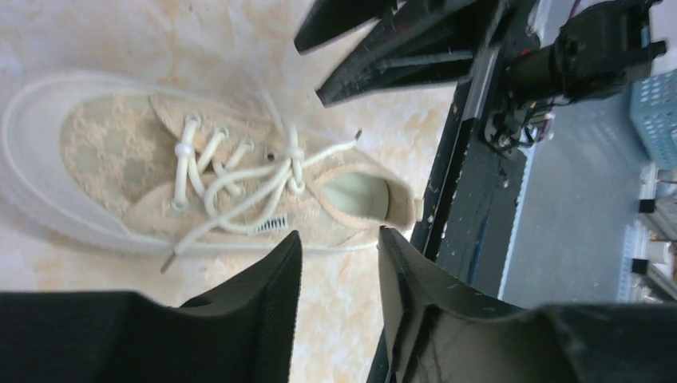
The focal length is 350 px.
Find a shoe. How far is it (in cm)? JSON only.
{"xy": [153, 171], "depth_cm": 19.3}
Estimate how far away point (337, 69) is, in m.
0.170
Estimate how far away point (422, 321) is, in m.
0.070
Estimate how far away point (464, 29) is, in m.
0.158
